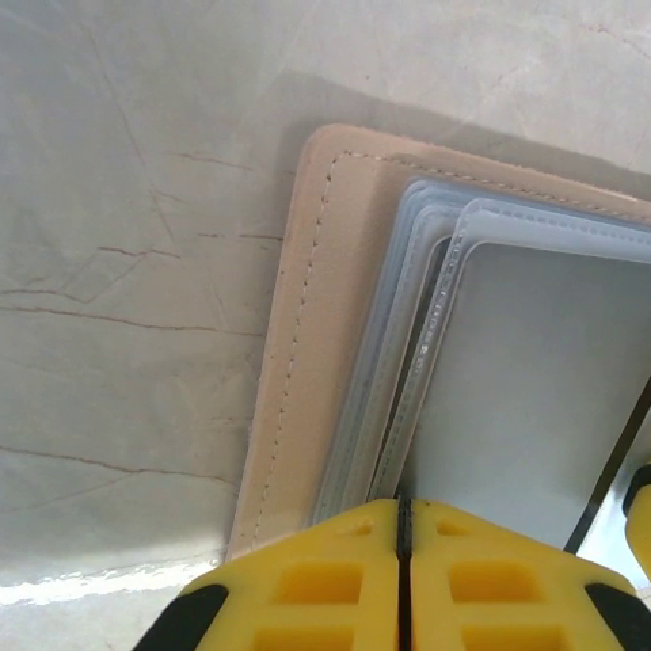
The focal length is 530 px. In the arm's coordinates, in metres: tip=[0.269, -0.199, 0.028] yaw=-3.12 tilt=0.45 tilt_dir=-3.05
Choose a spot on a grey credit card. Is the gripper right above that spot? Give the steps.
Grey credit card: pixel (544, 380)
Going straight down, the gripper lands at: (384, 498)
Error right in the picture ≈ 0.035 m
Error up in the picture ≈ 0.017 m
Picture right, in the arm's axes = (cos(yaw), sin(yaw)) = (cos(-3.12), sin(-3.12)) = (-1.000, -0.022)
Picture up, in the arm's axes = (-sin(yaw), cos(yaw)) = (0.022, -1.000)
Move = error right × picture right + error up × picture up = 0.035 × (-1.000, -0.022) + 0.017 × (0.022, -1.000) = (-0.035, -0.018) m
Goal = tip + move = (0.269, -0.199) + (-0.035, -0.018) = (0.234, -0.217) m
Distance to move = √((-0.035)² + (-0.018)²) = 0.039 m
Lined up (within 0.02 m)? 0.039 ≥ 0.02, so no
